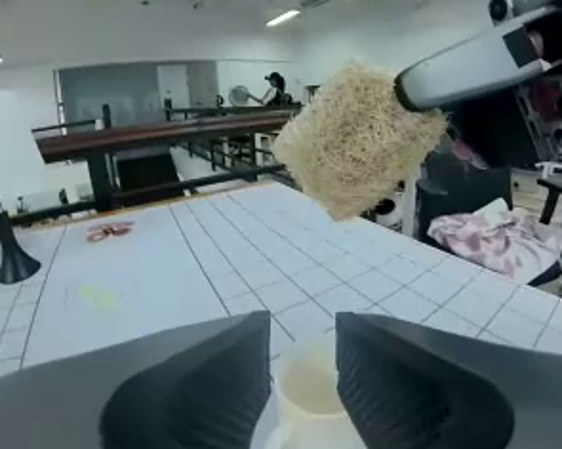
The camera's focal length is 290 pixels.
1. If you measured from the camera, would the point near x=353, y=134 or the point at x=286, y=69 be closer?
The point near x=353, y=134.
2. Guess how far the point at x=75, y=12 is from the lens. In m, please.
About 3.84 m.
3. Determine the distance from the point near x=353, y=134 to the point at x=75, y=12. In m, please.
About 6.58 m.
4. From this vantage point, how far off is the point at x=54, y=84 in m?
About 4.46 m.
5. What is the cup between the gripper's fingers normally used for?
It is normally used for holding drinks.
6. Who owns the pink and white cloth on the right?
The photo can't tell us who owns the cloth.
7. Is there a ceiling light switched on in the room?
Yes, it's on.
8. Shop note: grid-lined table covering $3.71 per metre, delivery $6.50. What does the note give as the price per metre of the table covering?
$3.71 per metre
